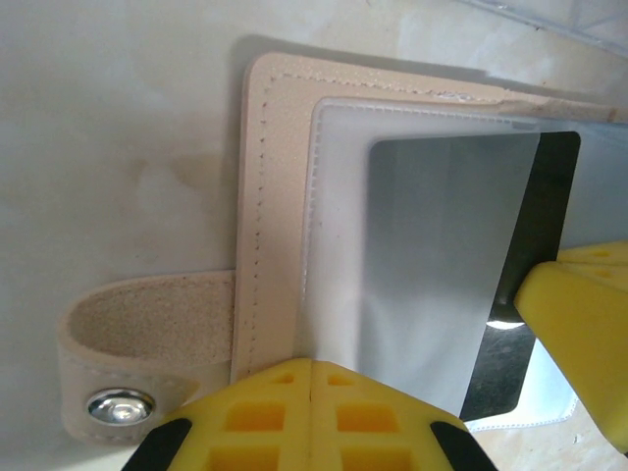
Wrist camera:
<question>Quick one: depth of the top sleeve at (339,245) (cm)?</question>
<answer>The top sleeve at (339,245) sits about 8.3cm away.</answer>
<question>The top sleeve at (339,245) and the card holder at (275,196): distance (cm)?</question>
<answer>Straight line: 1.8cm.</answer>
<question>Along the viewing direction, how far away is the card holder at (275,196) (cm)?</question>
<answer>Close to 7.5cm.</answer>
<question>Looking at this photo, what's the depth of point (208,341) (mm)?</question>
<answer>81mm from the camera.</answer>
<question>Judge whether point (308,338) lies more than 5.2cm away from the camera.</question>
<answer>yes</answer>
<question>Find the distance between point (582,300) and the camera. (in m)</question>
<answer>I'd estimate 0.087m.</answer>
